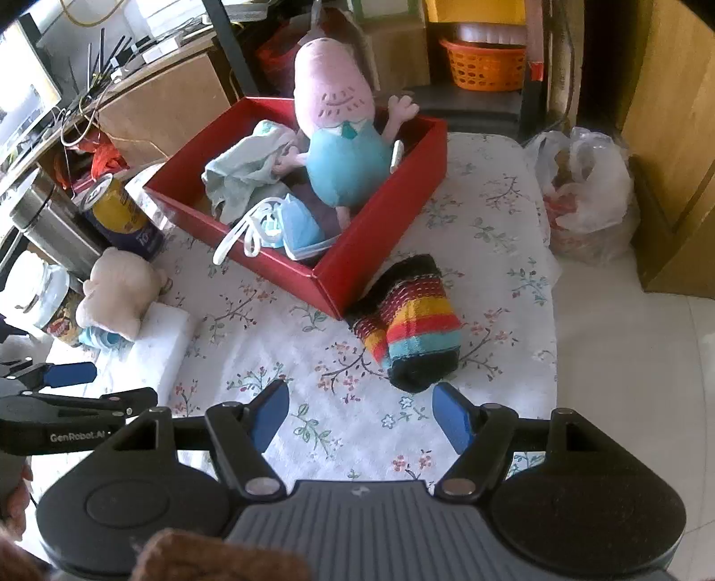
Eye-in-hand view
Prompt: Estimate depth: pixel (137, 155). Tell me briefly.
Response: 26.9 inches.

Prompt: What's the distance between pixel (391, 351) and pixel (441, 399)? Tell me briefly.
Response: 3.6 inches or so.

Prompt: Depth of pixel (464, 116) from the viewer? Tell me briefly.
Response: Approximately 21.9 inches.

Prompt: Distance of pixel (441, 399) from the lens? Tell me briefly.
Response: Roughly 4.6 inches.

